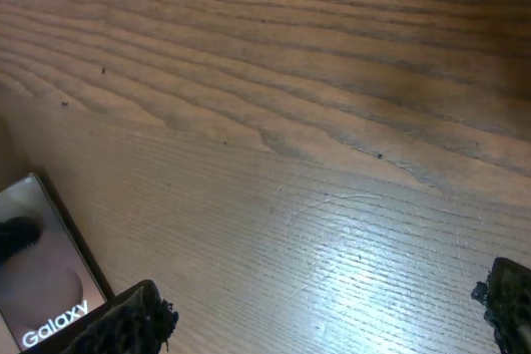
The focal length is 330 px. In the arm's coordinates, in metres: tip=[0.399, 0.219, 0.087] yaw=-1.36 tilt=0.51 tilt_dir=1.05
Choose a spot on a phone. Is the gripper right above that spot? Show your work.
Phone: pixel (49, 289)
Going straight down, the gripper lands at: (378, 226)
Error right in the image: about -0.288 m
Error up in the image: about -0.083 m
Image right, in the arm's axes = (cos(yaw), sin(yaw)) = (cos(-1.36), sin(-1.36)) = (0.209, -0.978)
Image up, in the arm's axes = (-sin(yaw), cos(yaw)) = (0.978, 0.209)
Move = error right * image right + error up * image up = -0.288 * (0.209, -0.978) + (-0.083) * (0.978, 0.209) = (-0.141, 0.264) m
Target = tip + move = (0.399, 0.219) + (-0.141, 0.264) = (0.258, 0.483) m
Distance to move = sqrt((-0.141)^2 + 0.264^2) = 0.299 m
Lined up (within 0.02 m)? 0.299 >= 0.02, so no
